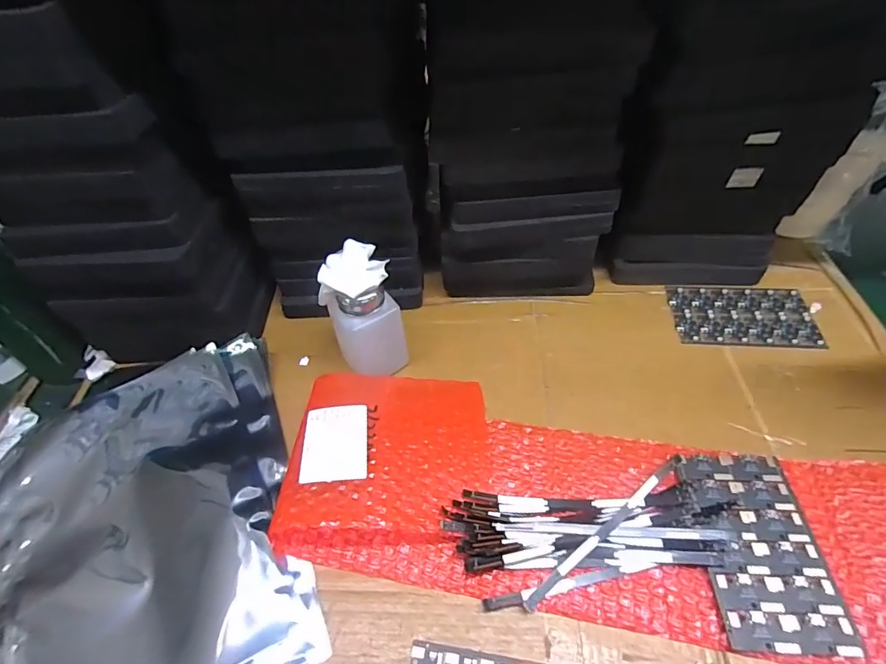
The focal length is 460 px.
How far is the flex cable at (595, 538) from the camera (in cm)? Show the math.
Opposite edges: (485, 611), (679, 462)
Actual size ~ 18.0 cm
Size in the image = sqrt((679 - 485)**2 + (611 - 462)**2) = 245 px
Distance from the camera = focal length * actual size / size in the image = 460 * 18.0 / 245 = 33.8 cm
